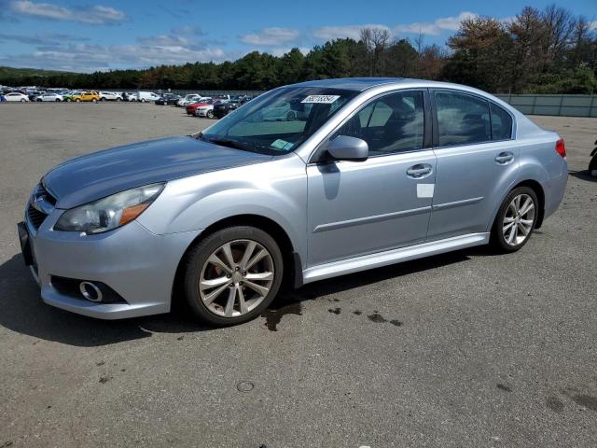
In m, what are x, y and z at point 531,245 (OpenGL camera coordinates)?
(2.51, -0.24, -5.10)

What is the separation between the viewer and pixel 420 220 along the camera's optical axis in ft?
12.8

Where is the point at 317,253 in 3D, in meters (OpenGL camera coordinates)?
(0.14, -0.21, -3.45)

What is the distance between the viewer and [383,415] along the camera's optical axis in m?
2.38

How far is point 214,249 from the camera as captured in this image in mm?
3023

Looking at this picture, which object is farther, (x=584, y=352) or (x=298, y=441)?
(x=584, y=352)

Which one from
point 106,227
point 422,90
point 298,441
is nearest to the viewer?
point 298,441

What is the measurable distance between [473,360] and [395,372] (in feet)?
1.74

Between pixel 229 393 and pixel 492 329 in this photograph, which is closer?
pixel 229 393

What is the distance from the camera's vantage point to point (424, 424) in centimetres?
233

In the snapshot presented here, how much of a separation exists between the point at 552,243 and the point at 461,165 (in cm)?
199

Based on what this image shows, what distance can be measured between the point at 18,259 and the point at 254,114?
100 inches

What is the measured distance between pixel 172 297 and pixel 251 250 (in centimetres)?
59

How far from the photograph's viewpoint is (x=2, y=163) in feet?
32.5

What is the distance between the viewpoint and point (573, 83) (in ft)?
158

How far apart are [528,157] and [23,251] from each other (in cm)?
438

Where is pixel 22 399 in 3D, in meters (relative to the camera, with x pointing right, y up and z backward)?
(-1.43, -0.91, -2.45)

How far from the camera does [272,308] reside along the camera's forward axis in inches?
140

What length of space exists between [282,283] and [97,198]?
1487mm

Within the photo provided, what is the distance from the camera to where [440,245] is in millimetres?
4133

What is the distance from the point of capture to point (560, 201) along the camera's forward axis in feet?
16.7

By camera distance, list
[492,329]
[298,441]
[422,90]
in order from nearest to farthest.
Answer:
[298,441] → [492,329] → [422,90]

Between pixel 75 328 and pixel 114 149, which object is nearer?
pixel 75 328
